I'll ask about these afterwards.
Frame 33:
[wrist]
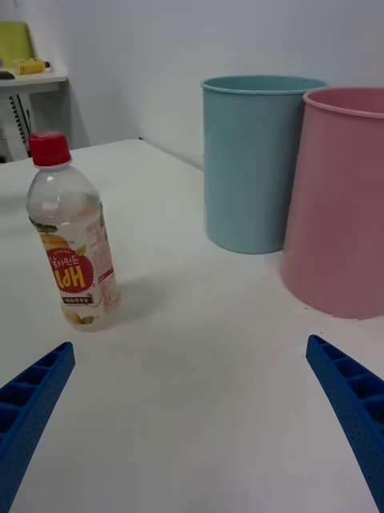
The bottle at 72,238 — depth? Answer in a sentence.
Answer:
The camera is 289mm from the bottle at 72,238.
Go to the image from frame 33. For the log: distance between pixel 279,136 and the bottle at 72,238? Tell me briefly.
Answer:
Roughly 263mm.
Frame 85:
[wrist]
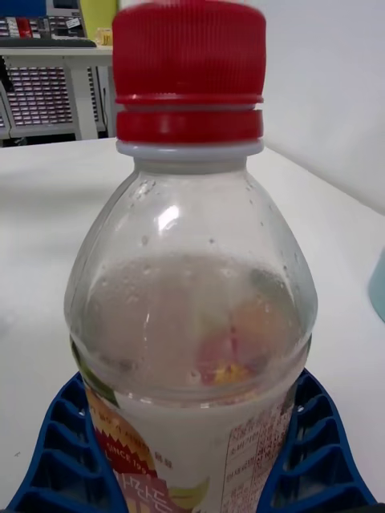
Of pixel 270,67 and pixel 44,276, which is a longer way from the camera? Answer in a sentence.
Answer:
That would be pixel 270,67.
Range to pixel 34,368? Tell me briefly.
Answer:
Approximately 235mm.
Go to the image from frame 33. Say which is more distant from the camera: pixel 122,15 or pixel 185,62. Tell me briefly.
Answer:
Farther: pixel 122,15
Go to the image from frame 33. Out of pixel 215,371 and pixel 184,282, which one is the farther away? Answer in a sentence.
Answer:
I think pixel 184,282.
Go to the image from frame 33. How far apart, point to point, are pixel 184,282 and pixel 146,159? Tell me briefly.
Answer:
Roughly 512mm.
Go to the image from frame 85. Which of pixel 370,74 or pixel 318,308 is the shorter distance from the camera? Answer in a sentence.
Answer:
Pixel 318,308 is nearer.
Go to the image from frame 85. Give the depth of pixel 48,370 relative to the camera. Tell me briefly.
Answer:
Roughly 234mm.
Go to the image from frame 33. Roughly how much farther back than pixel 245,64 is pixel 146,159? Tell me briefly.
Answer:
279mm.
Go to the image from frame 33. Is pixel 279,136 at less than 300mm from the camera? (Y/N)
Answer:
N
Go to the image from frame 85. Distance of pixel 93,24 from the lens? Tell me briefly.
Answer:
Around 1666mm.
